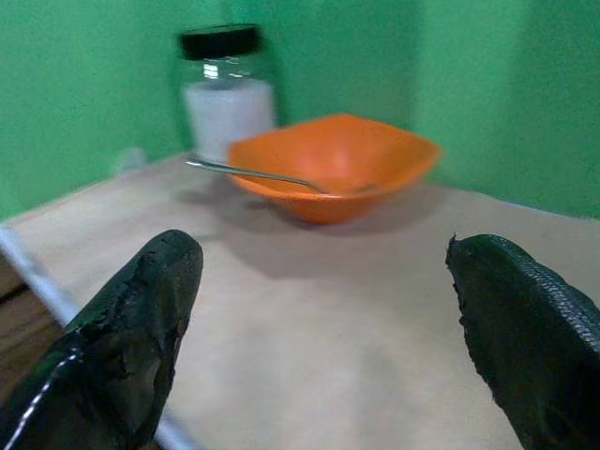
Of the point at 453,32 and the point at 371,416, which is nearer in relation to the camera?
the point at 371,416

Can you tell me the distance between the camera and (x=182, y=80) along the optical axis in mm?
502

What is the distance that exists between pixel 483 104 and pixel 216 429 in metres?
0.349

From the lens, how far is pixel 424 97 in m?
0.393

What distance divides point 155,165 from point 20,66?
172mm

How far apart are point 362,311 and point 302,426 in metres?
0.090

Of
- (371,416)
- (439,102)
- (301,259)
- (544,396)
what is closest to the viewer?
(544,396)

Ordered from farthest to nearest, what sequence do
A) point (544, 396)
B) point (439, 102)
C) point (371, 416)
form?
point (439, 102), point (371, 416), point (544, 396)

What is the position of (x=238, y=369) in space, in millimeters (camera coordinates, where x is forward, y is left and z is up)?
(227, 37, -88)

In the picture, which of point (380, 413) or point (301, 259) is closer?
point (380, 413)

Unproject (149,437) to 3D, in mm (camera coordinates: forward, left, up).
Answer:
(69, 27, -39)

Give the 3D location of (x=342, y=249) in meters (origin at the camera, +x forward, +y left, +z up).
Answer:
(0.327, -0.036, -0.024)

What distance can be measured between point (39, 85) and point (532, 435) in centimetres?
50.2

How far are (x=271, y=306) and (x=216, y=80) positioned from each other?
0.288 meters

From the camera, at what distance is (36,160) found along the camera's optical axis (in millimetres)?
425

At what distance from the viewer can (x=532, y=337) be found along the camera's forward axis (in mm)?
68

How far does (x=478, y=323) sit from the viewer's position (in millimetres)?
85

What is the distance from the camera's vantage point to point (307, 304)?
27.2 centimetres

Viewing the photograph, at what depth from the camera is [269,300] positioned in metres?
0.278

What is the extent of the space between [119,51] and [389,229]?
1.225 feet

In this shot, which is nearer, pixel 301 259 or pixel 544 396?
pixel 544 396

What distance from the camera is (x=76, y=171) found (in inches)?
17.92

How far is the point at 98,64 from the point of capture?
17.16 inches
